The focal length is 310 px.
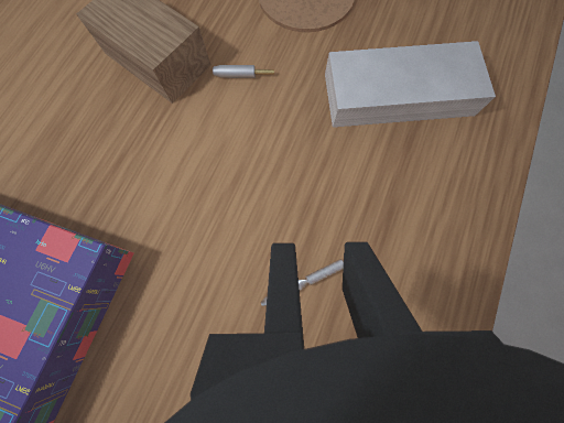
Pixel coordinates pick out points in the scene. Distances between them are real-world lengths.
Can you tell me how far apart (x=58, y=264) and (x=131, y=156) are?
0.343 ft

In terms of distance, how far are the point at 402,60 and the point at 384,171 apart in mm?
93

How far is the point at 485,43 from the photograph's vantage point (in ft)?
0.95

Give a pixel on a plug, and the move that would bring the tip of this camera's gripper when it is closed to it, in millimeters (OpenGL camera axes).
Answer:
[239, 72], offset (-52, 146, -150)

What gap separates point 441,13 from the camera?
300mm

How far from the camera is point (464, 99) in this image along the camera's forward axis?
24.4cm

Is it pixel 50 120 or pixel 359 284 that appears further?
pixel 50 120

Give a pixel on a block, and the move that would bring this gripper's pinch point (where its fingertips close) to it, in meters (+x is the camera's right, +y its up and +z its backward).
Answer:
[407, 84], offset (0.086, 0.125, -0.125)

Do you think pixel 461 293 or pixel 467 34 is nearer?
pixel 461 293

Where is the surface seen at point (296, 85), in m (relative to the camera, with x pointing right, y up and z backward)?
(0.014, 0.115, -0.279)

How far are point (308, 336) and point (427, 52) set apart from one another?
0.814 ft

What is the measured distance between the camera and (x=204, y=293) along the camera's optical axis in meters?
0.23

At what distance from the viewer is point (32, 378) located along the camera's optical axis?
0.18 m

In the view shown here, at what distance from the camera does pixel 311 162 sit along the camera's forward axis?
0.26m

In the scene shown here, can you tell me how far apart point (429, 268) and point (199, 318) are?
0.583ft

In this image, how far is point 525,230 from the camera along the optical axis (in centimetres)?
106.3

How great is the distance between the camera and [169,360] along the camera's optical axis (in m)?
0.22

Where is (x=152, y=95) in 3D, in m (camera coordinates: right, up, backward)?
(-0.117, 0.105, -0.276)

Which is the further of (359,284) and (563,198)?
(563,198)
